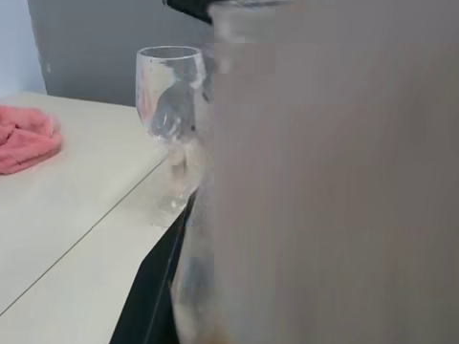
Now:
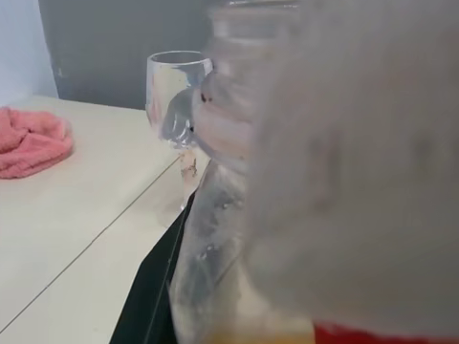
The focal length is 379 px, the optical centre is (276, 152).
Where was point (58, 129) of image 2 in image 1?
[47, 125]
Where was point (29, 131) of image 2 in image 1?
[16, 127]
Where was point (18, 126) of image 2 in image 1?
[5, 122]
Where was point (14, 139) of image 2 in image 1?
[1, 134]
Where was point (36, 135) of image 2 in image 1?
[24, 131]
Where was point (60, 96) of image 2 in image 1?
[49, 93]
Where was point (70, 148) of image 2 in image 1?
[58, 145]
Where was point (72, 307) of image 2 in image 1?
[59, 304]
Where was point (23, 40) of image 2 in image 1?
[10, 35]
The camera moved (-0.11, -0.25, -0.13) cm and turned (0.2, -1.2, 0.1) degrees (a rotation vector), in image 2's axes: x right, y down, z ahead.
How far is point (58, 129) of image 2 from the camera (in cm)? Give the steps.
In image 1: (47, 125)
Lens distortion: small
Without the rotation = (47, 125) rotated by (-0.2, 1.2, -0.1) degrees = (58, 127)
Disparity in y = 127 - 129 = -2 px, too small to triangulate
Depth ≈ 52.7 cm
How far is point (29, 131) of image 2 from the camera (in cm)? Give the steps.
In image 1: (16, 127)
Lens distortion: too large to triangulate
Depth ≈ 50.6 cm
